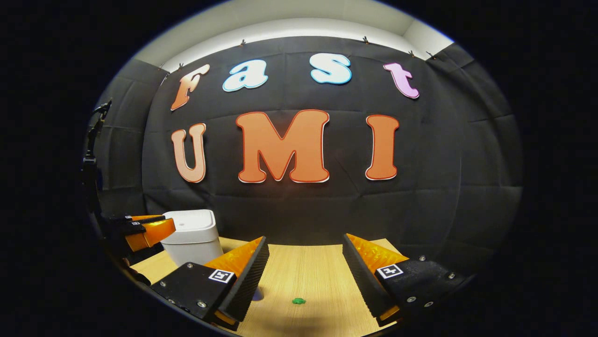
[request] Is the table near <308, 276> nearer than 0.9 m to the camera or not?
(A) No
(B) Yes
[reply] B
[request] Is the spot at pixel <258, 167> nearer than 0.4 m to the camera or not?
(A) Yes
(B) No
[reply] B
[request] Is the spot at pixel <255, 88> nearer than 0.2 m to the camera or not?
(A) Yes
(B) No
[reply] B
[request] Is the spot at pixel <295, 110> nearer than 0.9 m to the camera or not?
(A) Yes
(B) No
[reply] A
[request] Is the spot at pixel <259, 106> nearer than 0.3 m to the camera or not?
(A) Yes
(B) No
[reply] B
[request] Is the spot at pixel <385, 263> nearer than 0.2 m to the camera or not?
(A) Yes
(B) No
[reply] A
